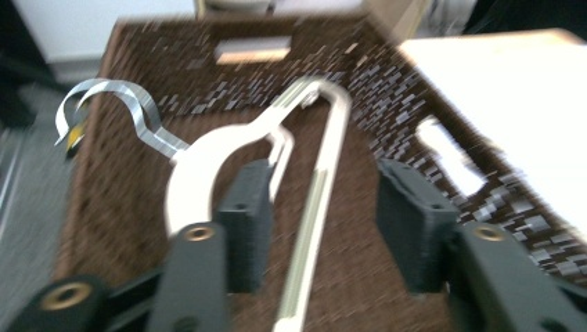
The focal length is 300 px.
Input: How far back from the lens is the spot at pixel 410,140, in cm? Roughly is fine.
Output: The estimated depth of the spot at pixel 410,140 from the camera is 29 cm.
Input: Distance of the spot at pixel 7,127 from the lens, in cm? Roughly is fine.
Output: In this image, the depth of the spot at pixel 7,127 is roughly 103 cm.
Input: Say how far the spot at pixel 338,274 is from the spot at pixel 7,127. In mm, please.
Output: The segment joining the spot at pixel 338,274 and the spot at pixel 7,127 has a length of 1309 mm.
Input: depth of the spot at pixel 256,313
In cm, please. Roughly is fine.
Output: The camera is separated from the spot at pixel 256,313 by 23 cm.
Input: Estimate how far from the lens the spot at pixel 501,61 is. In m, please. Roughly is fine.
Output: The spot at pixel 501,61 has a depth from the camera of 0.53 m.
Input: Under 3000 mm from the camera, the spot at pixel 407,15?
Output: Yes
